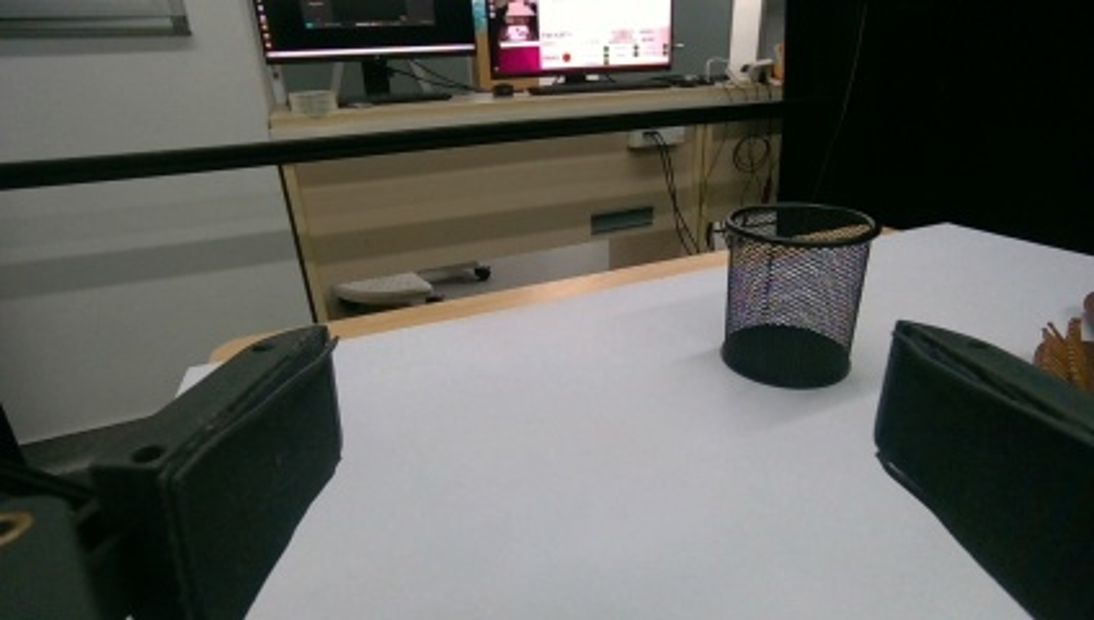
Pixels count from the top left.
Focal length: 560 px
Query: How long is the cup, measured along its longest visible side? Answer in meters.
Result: roughly 0.125m
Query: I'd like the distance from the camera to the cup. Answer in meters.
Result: roughly 0.330m
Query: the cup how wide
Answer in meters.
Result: roughly 0.077m
